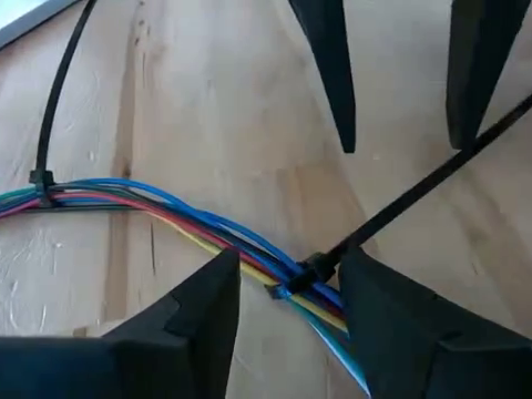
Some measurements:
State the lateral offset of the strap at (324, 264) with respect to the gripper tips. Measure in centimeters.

Right by 1.3 centimeters

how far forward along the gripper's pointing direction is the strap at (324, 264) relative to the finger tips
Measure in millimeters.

~9 millimeters

